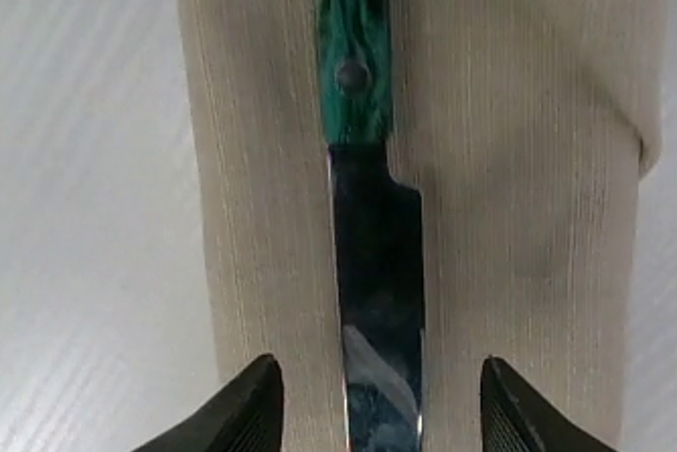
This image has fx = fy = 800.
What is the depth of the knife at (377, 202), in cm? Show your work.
True span ~ 1.6 cm
Edge pixels: (334, 206), (421, 199)
Apparent span = sqrt((421 - 334)**2 + (206 - 199)**2) = 87 px
Depth = focal length * true span / apparent span = 800 * 1.6 / 87 = 14.7 cm
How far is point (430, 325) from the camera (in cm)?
16.9
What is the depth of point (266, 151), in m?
0.154
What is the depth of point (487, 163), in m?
0.154
